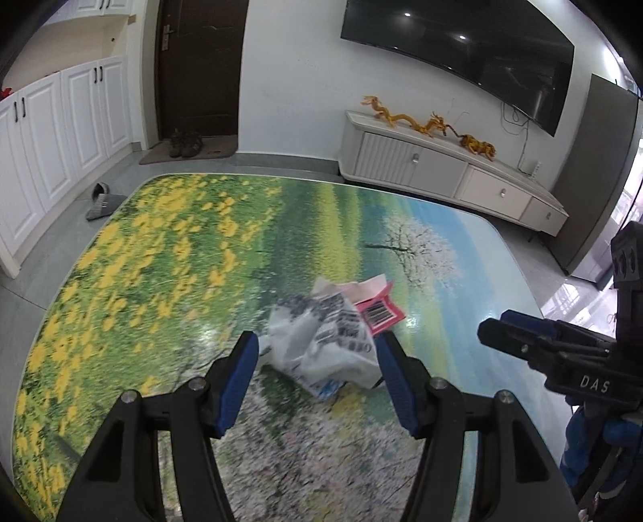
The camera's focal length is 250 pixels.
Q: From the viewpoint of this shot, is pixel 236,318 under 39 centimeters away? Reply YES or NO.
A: YES.
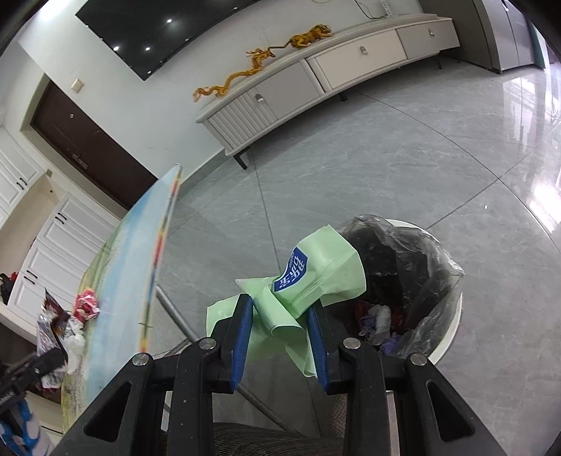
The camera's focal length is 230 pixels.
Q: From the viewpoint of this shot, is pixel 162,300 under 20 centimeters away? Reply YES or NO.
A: NO.
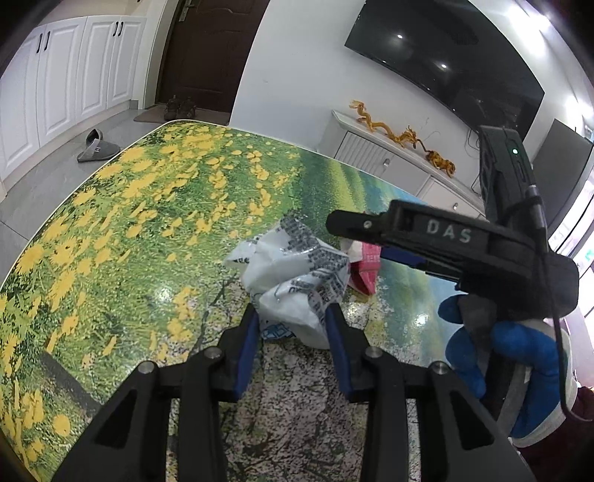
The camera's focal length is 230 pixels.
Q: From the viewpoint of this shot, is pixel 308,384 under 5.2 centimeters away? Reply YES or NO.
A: NO.
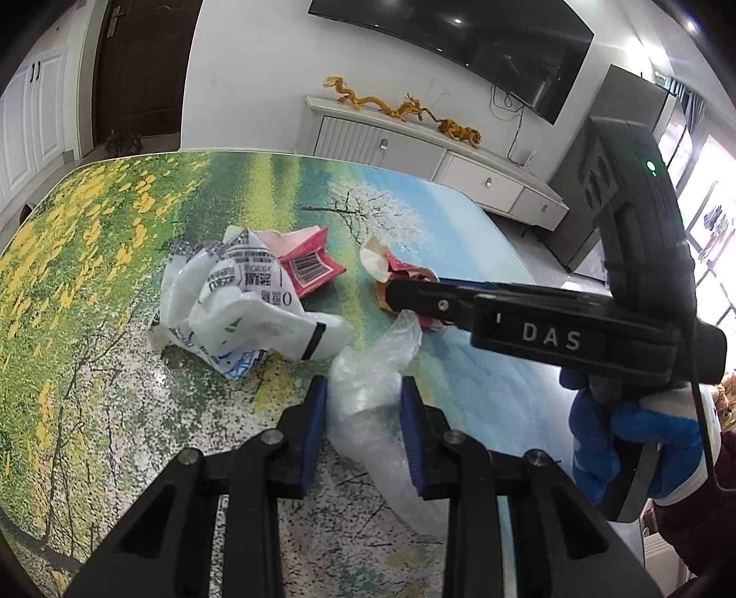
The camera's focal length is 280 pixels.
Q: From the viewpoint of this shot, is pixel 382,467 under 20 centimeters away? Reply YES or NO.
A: YES.
